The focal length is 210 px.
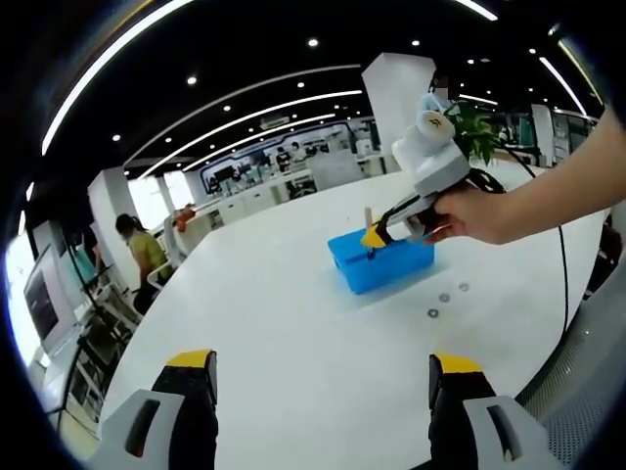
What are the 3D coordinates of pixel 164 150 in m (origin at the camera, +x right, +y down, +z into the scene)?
(-3.819, -2.483, 3.349)

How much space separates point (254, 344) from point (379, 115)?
4020 millimetres

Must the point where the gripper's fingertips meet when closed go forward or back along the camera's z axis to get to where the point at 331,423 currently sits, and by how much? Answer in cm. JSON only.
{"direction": "forward", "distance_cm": 3.8}

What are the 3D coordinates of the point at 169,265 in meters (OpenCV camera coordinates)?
(-1.328, 0.096, 1.405)

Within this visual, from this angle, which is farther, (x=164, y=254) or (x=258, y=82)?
(x=258, y=82)

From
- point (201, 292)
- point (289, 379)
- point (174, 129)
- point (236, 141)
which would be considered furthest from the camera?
point (236, 141)

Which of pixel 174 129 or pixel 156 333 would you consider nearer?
pixel 156 333

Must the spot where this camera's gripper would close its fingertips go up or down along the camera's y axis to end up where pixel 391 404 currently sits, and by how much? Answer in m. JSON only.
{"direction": "down", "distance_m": 0.088}

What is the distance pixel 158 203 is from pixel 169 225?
12.786 feet

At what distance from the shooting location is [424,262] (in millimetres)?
320

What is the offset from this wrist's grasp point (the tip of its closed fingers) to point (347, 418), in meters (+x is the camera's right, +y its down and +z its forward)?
(0.019, 0.101, 0.039)

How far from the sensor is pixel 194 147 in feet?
13.582

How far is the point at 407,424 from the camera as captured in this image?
13.1cm

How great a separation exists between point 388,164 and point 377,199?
3.377 metres

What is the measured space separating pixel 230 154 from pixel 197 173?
45.49 inches

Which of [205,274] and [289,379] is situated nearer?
[289,379]

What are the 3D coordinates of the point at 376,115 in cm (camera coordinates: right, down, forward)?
(94.9, -259.2, 313.2)

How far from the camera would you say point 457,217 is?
0.183 metres

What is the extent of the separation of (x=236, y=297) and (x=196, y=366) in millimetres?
353

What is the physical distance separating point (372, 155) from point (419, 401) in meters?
3.608

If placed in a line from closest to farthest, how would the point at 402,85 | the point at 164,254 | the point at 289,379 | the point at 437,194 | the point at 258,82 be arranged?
the point at 437,194 → the point at 289,379 → the point at 164,254 → the point at 402,85 → the point at 258,82

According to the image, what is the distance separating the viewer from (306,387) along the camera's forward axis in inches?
7.80

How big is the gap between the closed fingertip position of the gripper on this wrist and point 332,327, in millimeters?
161

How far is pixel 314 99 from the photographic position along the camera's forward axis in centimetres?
376.5

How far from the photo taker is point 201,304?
408mm

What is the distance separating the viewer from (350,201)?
78.4cm

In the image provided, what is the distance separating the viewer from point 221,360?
0.834 ft
